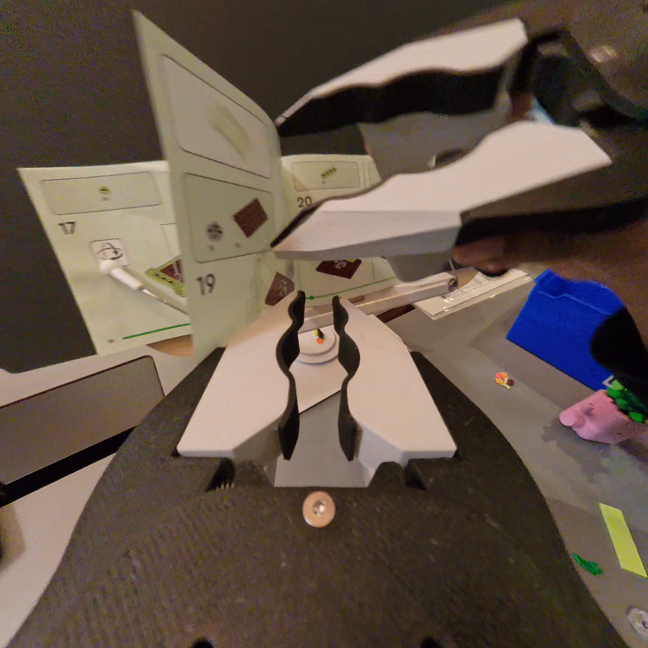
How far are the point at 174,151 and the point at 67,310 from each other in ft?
0.419

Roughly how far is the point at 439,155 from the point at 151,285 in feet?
0.582

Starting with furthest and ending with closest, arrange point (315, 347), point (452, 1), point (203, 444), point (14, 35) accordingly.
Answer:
point (315, 347), point (452, 1), point (14, 35), point (203, 444)

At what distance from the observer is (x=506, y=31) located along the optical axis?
3.95 inches

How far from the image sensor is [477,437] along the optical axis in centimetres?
6.7

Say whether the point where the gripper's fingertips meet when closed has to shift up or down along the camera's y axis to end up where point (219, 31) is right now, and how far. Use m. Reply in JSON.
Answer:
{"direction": "up", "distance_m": 0.139}

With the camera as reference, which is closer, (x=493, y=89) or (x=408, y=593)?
(x=408, y=593)

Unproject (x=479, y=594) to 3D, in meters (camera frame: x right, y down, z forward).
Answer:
(0.023, 0.041, 0.041)

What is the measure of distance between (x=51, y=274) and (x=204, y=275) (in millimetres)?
113

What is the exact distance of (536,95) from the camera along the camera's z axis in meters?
0.103

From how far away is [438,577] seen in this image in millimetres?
42

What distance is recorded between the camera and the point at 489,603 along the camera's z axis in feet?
0.131

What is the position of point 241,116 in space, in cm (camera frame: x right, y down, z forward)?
(-3.1, -7.8, 10.2)

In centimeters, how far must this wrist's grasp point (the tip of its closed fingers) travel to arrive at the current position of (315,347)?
21.3

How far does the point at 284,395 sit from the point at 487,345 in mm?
410

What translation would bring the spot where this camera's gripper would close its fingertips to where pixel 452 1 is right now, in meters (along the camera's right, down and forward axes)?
(0.093, -0.219, 0.044)

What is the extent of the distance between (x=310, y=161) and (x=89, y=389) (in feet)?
1.112

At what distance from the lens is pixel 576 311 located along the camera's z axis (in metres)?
0.322

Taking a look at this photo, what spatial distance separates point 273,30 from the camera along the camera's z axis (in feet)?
0.502

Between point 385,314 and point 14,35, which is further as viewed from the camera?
point 385,314

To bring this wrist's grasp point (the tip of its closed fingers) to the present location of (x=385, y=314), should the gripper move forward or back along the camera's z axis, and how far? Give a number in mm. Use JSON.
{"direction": "forward", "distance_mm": 288}

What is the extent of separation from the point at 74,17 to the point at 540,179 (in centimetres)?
19.9

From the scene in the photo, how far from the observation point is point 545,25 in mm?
97

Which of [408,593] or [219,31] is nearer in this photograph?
[408,593]

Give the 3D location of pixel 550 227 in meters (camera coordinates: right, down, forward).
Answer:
(0.066, -0.028, 0.079)

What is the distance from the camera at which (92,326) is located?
154mm

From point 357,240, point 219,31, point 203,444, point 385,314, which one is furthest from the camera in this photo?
point 385,314
